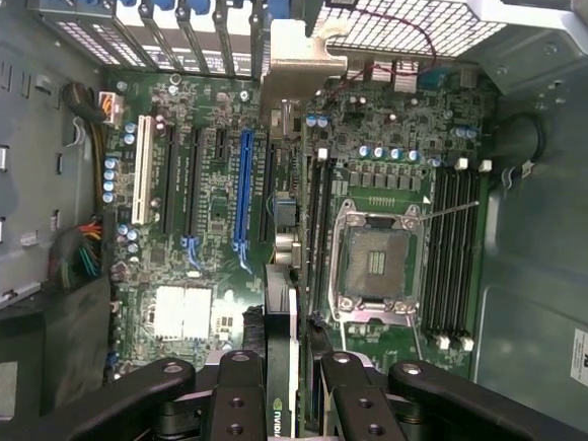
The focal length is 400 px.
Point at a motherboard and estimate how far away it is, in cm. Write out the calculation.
Pixel: (215, 200)
Edge pixels: (117, 222), (483, 231)
Apparent size = √((483 − 117)² + (231 − 222)²) = 366 px
Actual size ≈ 30.6 cm
Depth = focal length × actual size ÷ apparent size = 400 × 30.6 ÷ 366 = 33.4 cm
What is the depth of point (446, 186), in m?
0.33
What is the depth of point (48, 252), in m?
0.26
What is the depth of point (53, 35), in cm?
24.4
